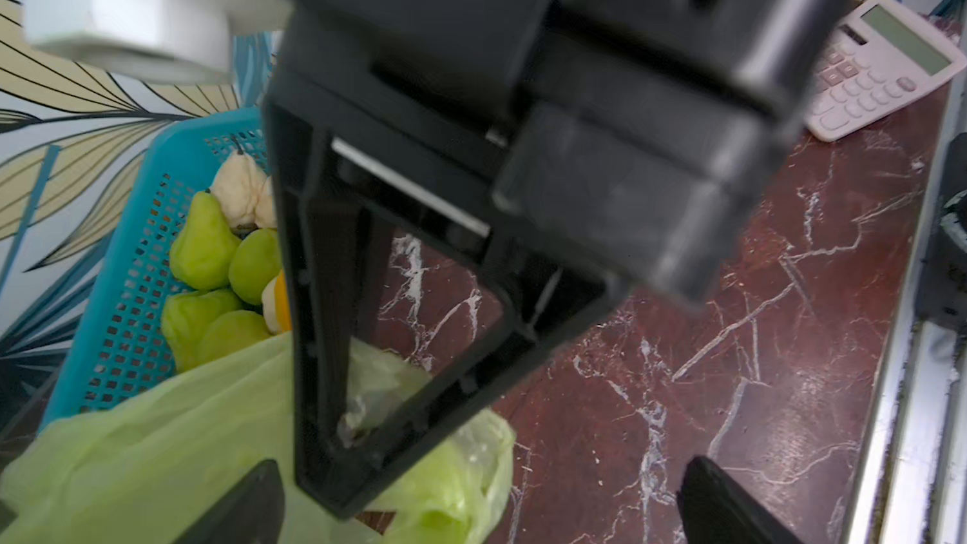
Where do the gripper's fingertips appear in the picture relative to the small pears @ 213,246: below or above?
Below.

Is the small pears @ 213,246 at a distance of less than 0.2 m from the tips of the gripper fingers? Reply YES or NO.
NO.

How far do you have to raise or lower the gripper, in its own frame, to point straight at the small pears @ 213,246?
0.124 m down.

